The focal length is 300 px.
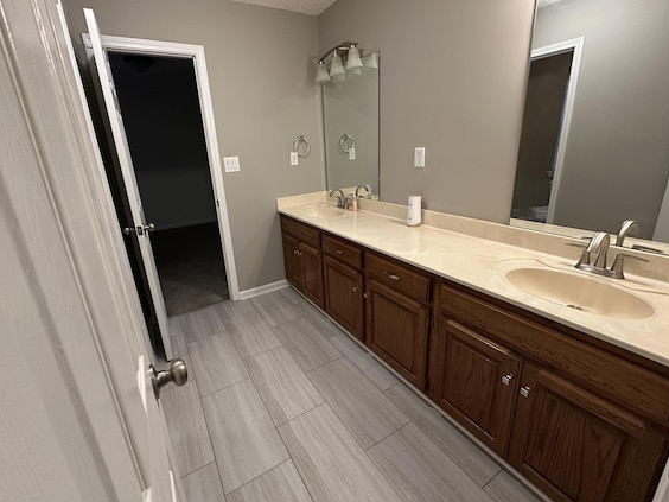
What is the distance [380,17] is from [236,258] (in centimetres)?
220

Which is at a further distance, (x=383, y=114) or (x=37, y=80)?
(x=383, y=114)

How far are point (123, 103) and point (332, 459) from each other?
5662 mm

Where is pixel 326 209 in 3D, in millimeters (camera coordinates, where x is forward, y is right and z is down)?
(2804, -80, -391)

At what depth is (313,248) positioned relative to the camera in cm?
240

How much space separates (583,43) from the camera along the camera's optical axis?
51.1 inches

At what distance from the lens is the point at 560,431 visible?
3.66ft

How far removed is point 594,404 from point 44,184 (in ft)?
4.59

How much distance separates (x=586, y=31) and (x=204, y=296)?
315 centimetres

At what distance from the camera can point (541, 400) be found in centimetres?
115

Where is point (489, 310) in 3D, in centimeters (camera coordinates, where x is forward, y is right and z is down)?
(123, 60, 23)

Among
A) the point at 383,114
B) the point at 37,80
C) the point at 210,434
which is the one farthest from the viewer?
the point at 383,114

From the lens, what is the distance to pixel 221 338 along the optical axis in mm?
2302

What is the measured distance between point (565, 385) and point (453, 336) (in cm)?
42

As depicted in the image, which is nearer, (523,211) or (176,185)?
(523,211)

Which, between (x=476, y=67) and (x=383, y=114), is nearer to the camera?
(x=476, y=67)

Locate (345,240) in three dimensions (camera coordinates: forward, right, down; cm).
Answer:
(198, 7, -7)

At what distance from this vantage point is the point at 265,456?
4.76ft

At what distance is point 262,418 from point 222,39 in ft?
8.66

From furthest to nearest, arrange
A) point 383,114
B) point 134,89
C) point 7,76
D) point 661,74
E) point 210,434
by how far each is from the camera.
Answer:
point 134,89, point 383,114, point 210,434, point 661,74, point 7,76

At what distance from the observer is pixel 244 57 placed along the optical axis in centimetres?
236

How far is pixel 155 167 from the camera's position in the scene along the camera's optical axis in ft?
16.7

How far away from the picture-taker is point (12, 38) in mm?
239
